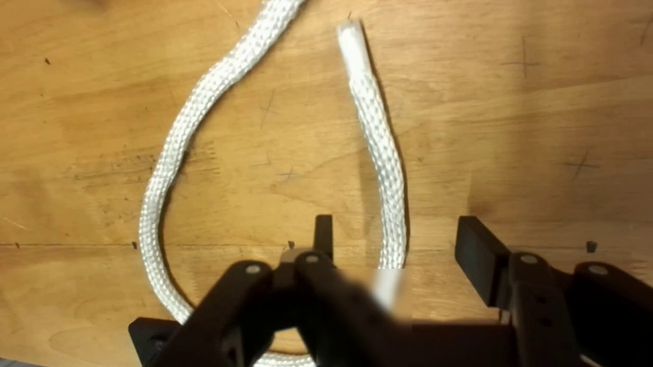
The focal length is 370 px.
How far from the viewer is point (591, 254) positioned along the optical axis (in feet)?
0.590

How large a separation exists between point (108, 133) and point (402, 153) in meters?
0.209

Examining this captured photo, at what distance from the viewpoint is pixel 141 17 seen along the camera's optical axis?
0.734 feet

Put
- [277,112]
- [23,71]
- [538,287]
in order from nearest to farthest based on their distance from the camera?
[538,287], [277,112], [23,71]

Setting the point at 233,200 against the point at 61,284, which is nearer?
the point at 233,200

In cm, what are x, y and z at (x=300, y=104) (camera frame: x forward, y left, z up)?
(20.7, 1.5, 4.5)

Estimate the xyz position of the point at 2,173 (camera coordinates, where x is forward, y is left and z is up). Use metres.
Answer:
(0.330, 0.287, 0.011)

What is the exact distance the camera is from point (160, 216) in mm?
276

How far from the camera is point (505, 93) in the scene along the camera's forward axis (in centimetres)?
16.9

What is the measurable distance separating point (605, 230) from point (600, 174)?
0.028 meters

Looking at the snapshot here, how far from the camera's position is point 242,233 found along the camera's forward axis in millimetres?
253

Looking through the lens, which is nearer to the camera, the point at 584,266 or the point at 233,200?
the point at 584,266

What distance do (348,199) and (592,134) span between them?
12.0 cm

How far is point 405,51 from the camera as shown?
17.8cm

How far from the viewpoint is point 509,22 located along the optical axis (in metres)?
0.159

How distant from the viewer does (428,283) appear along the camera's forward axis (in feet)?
0.709
